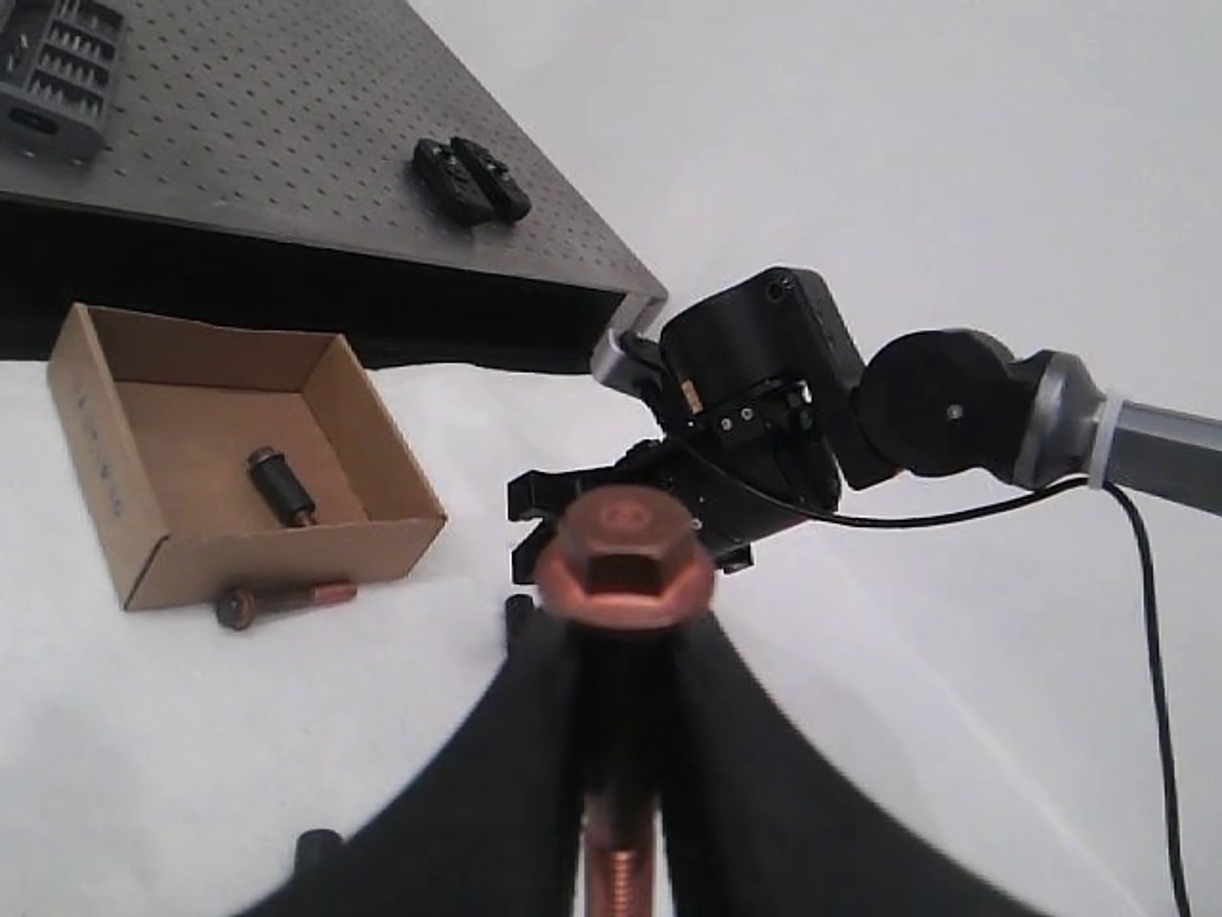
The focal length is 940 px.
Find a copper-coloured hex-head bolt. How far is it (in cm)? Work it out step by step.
Position in the image: (625, 564)
Edge pixels: (541, 557), (709, 557)
Span in the image = 709 - 541 = 168 px
Physical span ~ 1.8 cm
Distance = focal length * physical span / span in the image = 940 * 1.8 / 168 = 10.1 cm
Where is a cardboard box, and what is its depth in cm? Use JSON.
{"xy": [167, 402], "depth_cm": 51.6}
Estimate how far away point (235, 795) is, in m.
0.379
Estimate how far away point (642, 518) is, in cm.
10.0
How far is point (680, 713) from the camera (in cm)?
9.2
